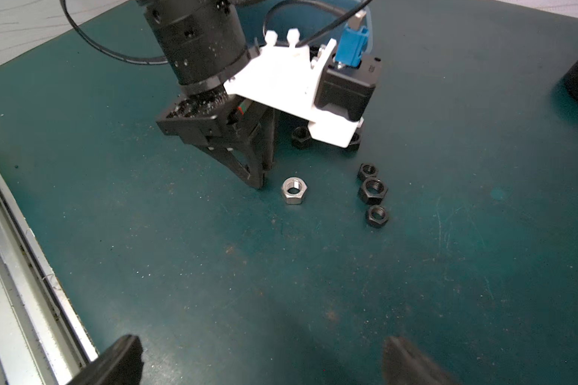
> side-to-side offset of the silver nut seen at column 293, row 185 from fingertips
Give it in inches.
1.5 in to the right
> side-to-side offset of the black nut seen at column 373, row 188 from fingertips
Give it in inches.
4.7 in to the right
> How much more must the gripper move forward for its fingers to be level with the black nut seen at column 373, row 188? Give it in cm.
18.1 cm
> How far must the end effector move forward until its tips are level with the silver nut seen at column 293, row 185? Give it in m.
0.189 m
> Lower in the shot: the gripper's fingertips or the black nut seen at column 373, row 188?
the gripper's fingertips
